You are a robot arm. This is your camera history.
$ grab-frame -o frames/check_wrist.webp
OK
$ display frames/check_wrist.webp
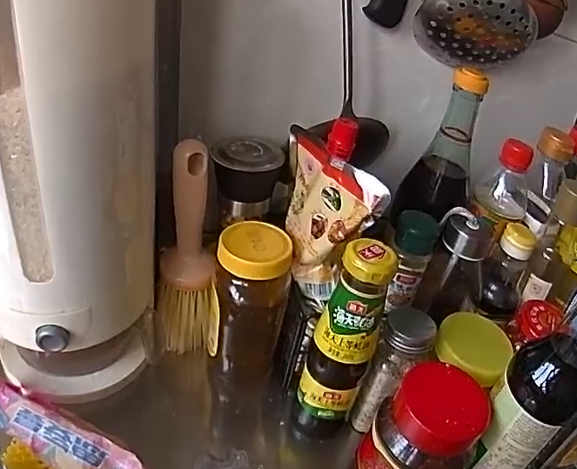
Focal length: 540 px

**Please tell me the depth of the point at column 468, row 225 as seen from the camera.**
~44.3 centimeters

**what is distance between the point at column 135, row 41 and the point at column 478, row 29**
~30.0 centimeters

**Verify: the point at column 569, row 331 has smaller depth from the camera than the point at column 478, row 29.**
yes

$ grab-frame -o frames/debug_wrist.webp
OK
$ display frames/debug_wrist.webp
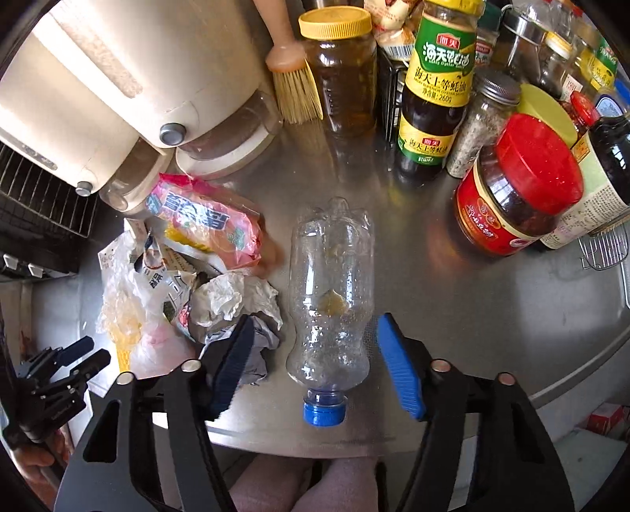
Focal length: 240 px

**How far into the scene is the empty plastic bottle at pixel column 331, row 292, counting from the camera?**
~15.8 centimeters

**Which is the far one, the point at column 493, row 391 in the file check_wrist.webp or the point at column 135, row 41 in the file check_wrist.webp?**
the point at column 493, row 391 in the file check_wrist.webp

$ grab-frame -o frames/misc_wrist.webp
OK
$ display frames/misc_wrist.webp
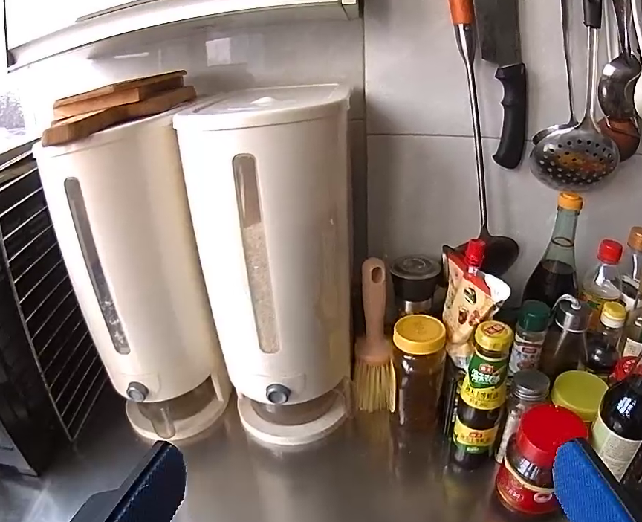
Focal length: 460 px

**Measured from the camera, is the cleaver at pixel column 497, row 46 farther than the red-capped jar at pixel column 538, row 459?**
yes

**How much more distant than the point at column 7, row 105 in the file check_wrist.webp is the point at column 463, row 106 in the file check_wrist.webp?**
~18.1 centimeters

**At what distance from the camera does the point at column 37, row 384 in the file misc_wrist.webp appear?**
~51.1 centimeters

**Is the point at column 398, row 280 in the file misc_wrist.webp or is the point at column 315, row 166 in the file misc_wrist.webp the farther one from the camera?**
the point at column 398, row 280 in the file misc_wrist.webp

